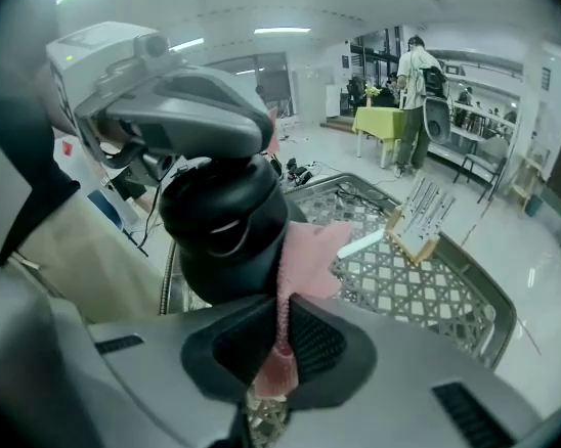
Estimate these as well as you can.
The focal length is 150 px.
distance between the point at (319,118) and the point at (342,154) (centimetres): 302.1
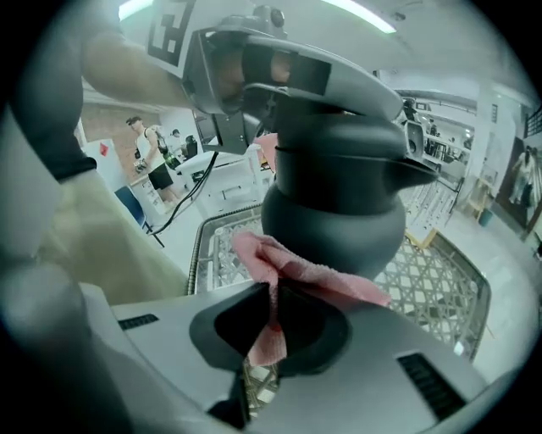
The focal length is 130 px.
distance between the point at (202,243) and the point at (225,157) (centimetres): 68.2
